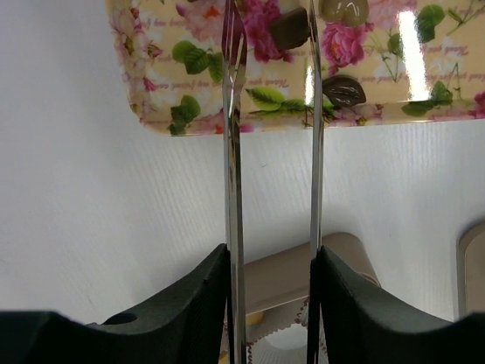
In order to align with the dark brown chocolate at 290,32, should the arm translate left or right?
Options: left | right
right
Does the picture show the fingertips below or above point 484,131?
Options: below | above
below
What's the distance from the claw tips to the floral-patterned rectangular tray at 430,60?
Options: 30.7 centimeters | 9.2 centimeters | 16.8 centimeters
16.8 centimeters
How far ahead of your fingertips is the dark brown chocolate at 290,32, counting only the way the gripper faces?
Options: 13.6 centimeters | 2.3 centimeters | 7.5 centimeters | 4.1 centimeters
13.6 centimeters
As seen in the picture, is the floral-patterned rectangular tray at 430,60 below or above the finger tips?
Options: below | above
above
